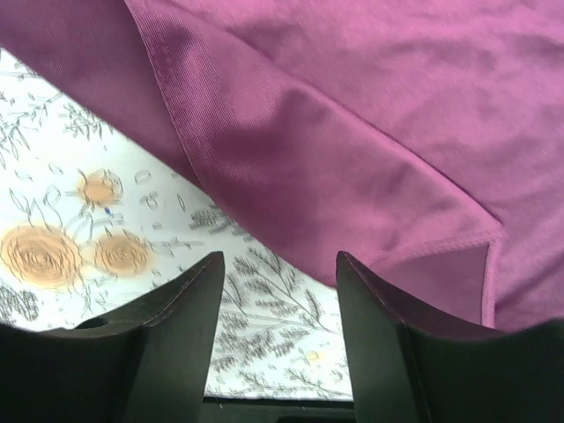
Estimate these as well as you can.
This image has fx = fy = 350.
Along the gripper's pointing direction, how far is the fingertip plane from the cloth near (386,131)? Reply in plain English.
The approach-axis offset between the TCP and the cloth near (386,131) is 5.6 cm.
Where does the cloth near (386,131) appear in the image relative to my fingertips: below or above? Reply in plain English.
In the image, the cloth near (386,131) is above the fingertips.
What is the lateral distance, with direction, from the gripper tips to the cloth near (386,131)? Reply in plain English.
Laterally, the cloth near (386,131) lies away from the gripper tips by 5.1 cm right.
